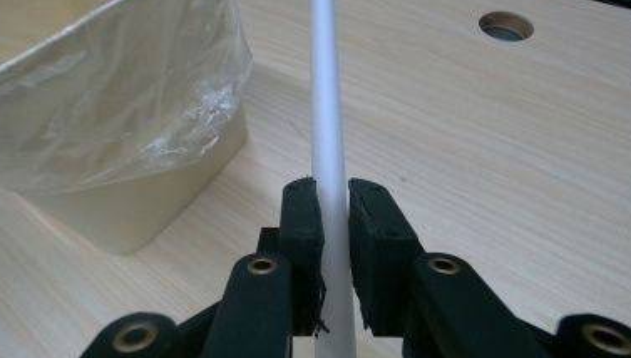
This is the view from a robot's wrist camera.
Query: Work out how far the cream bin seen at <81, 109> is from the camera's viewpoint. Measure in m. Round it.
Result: 0.14 meters.
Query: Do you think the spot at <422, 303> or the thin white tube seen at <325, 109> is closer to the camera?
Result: The spot at <422, 303>.
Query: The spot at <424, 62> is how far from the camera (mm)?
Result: 332 millimeters.
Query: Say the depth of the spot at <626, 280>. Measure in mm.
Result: 218 millimeters.
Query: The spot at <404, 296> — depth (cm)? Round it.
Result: 8 centimeters.
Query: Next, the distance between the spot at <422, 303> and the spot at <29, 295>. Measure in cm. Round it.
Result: 26 centimeters.
